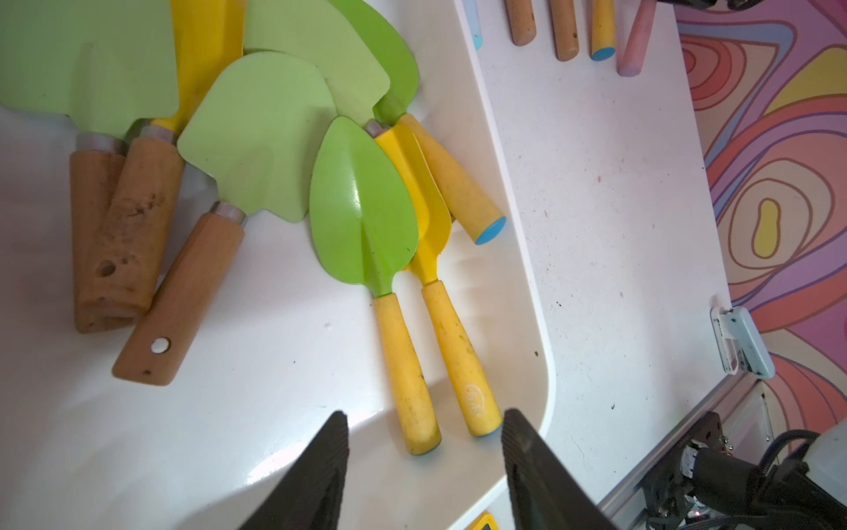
Reading the image line by line, starting at the top like a page of text, which of the wooden handle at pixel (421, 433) or the yellow shovel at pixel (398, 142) comes earlier? the yellow shovel
If this image loads line by line from the bottom up, which of the yellow shovel or the wooden handle appears on screen first? the wooden handle
